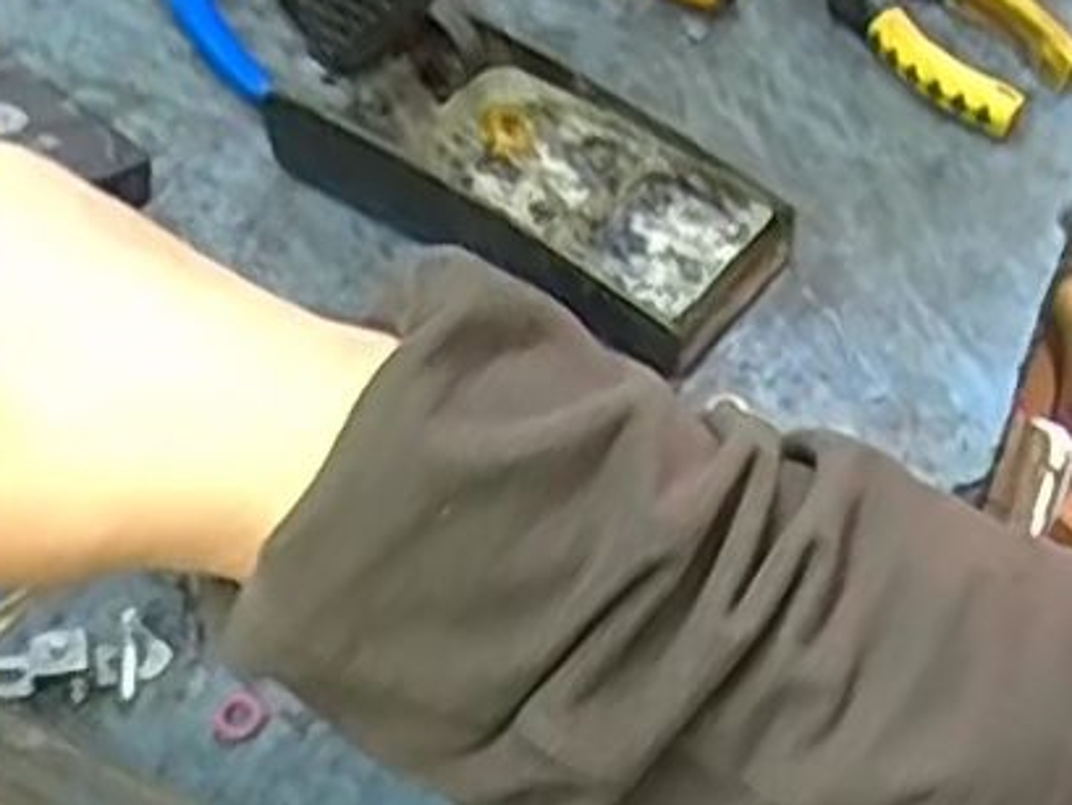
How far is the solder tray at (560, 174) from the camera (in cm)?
51.9
